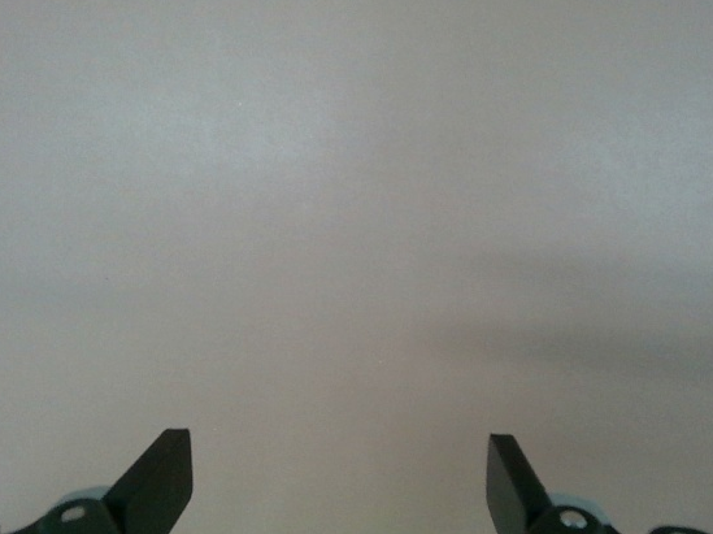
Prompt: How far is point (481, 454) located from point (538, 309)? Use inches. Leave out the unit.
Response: 7.6

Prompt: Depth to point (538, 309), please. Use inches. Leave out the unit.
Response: 23.2

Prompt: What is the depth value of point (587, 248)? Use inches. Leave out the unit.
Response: 22.6

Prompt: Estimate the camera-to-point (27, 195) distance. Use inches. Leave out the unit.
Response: 24.3

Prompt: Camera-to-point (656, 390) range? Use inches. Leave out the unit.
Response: 23.2

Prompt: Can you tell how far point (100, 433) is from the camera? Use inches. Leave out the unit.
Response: 25.8

